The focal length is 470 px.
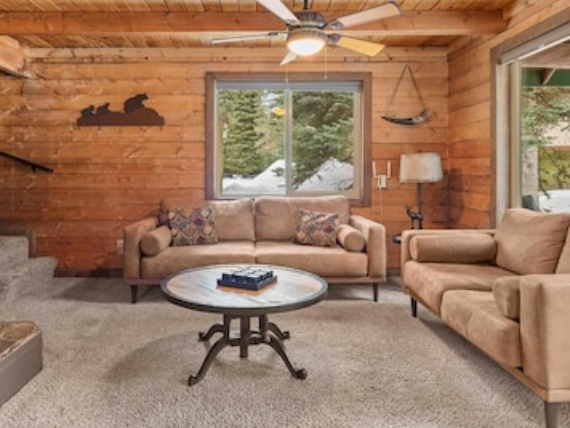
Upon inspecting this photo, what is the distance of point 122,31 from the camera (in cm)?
390

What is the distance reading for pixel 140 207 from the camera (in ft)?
16.3

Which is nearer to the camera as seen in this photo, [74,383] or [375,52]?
[74,383]

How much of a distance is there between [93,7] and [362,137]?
2.97m

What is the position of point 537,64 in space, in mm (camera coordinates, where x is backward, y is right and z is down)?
(-4124, 2220, -1328)

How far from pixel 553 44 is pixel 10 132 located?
514 centimetres

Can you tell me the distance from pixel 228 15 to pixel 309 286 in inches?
98.9

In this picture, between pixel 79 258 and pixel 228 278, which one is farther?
pixel 79 258

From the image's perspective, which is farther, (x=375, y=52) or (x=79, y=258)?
(x=79, y=258)

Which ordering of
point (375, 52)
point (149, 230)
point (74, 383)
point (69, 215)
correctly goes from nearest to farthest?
point (74, 383) < point (375, 52) < point (149, 230) < point (69, 215)

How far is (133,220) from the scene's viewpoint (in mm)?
4967

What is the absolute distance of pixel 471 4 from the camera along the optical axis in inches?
151

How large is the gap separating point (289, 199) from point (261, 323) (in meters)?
2.18

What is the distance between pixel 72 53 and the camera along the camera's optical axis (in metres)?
4.79

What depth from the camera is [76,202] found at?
492 cm

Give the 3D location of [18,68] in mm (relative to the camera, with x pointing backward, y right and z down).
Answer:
(-4567, -2742, -1498)

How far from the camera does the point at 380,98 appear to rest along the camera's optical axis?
505cm

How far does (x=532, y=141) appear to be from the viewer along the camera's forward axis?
163 inches

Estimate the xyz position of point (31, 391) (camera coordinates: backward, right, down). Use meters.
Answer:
(-2.34, -1.26, 0.87)

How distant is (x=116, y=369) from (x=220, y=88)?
3301 millimetres

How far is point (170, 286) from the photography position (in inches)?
105

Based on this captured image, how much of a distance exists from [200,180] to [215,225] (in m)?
0.71

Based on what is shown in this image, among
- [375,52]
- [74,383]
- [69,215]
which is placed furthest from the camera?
[69,215]
